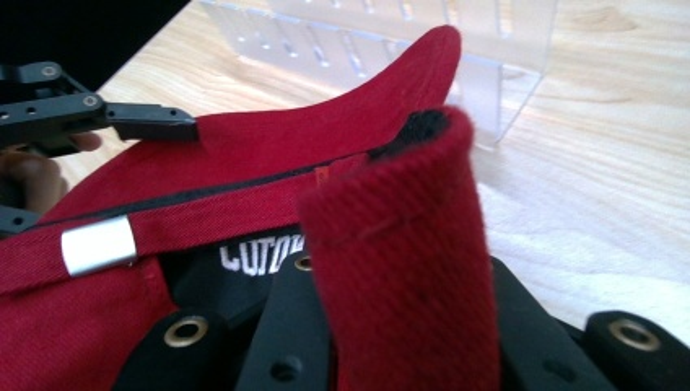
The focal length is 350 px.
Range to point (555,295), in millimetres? About 179 millimetres.
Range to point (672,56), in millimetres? About 220 millimetres.
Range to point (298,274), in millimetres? About 75 millimetres.
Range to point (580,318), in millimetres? About 171 millimetres.
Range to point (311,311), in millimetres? About 64 millimetres.
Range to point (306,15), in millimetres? About 371 millimetres.
